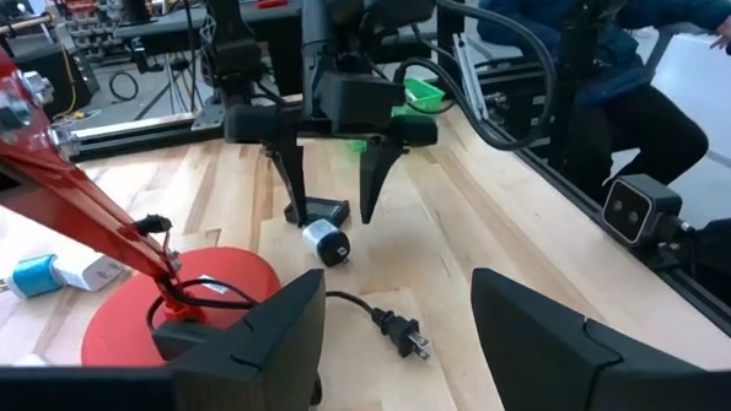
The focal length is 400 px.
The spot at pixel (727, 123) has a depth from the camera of 227.3 centimetres.
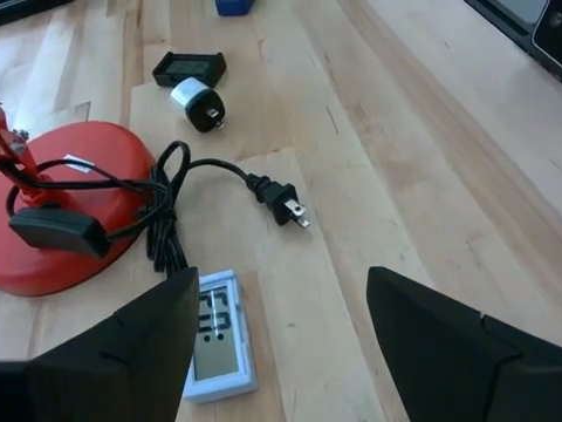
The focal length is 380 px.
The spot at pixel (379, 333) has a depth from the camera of 9.9 centimetres.
